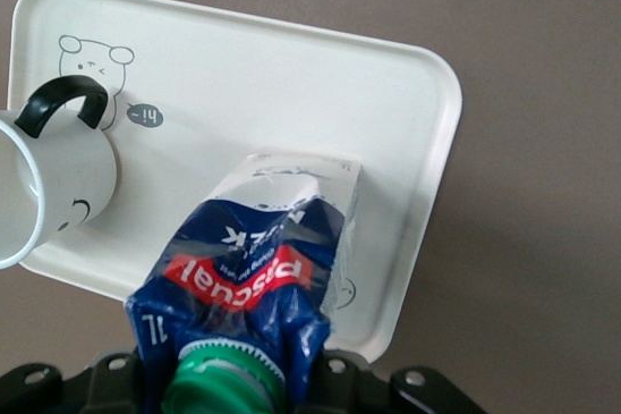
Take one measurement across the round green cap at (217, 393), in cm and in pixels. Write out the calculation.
Real span ~ 2.9 cm
Opposite edges: (166, 393), (283, 393)
Span in pixels = 283 - 166 = 117 px
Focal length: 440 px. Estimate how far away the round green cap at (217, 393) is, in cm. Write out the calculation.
Distance = focal length * real span / span in pixels = 440 * 2.9 / 117 = 10.9 cm
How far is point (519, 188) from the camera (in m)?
0.271
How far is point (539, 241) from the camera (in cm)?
27.4
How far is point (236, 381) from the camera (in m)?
0.104
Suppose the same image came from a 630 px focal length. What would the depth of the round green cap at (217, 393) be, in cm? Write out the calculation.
Distance = focal length * real span / span in pixels = 630 * 2.9 / 117 = 15.6 cm
